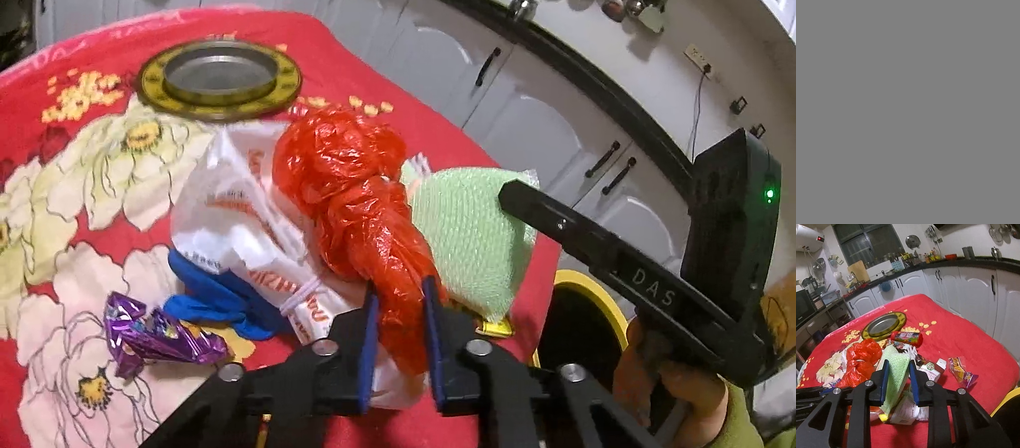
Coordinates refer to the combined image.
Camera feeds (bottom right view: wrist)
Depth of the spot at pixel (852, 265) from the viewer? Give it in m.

1.46 m.

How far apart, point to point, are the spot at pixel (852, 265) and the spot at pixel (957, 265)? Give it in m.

1.81 m.

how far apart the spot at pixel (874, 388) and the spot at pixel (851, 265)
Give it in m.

2.20 m.

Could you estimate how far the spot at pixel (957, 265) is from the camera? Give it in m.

0.67 m.

